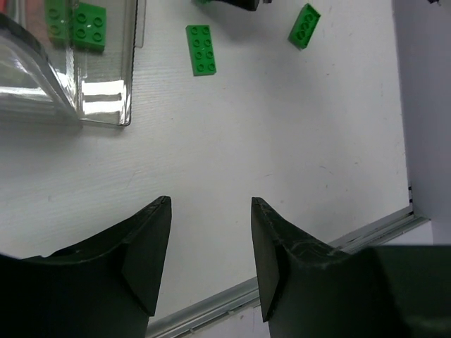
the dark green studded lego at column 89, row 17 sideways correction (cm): 13.9 to the left
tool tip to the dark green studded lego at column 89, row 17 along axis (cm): 23.8
